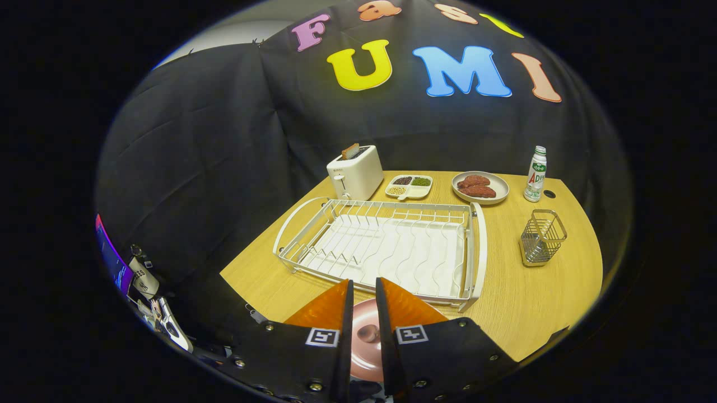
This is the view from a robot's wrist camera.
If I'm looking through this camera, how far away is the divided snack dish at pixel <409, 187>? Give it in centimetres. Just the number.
63
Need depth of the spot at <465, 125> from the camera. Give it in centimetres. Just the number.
57
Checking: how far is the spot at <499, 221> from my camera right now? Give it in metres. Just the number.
0.39
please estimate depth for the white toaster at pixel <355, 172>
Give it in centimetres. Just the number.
55
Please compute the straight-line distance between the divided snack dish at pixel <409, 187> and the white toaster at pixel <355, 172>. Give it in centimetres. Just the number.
21
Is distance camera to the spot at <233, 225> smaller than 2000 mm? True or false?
true
